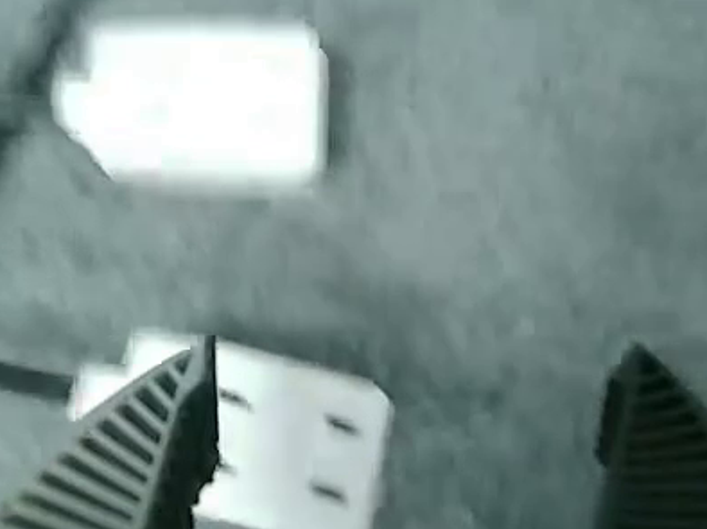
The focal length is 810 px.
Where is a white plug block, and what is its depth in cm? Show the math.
Pixel: (187, 104)
Opposite edges: (54, 106), (325, 106)
Size in pixels = 325 − 54 = 271 px
Actual size ≈ 5.8 cm
Distance = focal length × actual size ÷ size in pixels = 810 × 5.8 ÷ 271 = 17.3 cm
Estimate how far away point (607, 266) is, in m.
0.175
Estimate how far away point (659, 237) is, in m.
0.176
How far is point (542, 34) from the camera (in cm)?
18.9
